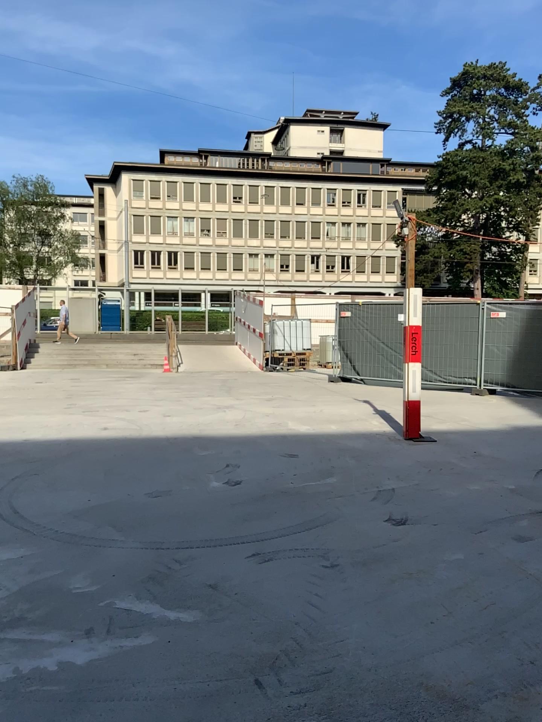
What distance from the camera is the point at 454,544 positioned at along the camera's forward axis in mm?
4195

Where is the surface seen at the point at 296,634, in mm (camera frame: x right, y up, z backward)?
(134, -1417, -3016)

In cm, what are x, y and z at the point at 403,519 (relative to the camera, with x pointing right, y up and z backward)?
(104, -130, -468)

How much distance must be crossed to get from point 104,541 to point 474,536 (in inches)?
104

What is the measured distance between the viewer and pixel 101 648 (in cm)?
286

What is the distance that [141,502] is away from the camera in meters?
4.88

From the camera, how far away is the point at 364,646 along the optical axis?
2.91 m

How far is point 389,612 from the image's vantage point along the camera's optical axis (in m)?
3.24

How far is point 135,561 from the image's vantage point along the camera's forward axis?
3.88m

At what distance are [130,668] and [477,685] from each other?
153cm

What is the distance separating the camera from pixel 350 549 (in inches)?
162

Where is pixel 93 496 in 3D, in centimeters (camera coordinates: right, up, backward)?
(-146, -119, -496)

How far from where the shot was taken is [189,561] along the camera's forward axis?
3889mm

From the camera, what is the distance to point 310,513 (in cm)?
477
